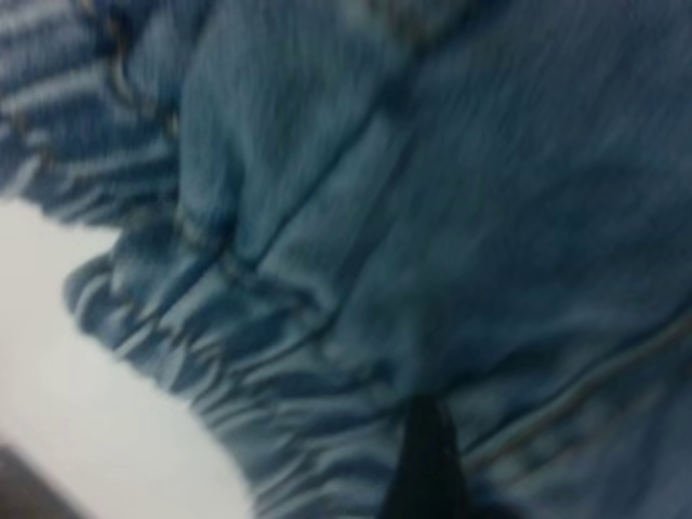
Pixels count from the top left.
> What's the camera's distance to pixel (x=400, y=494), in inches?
3.6 inches
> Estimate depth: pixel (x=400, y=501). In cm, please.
8.9 centimeters
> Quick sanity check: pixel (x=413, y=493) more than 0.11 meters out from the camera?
no
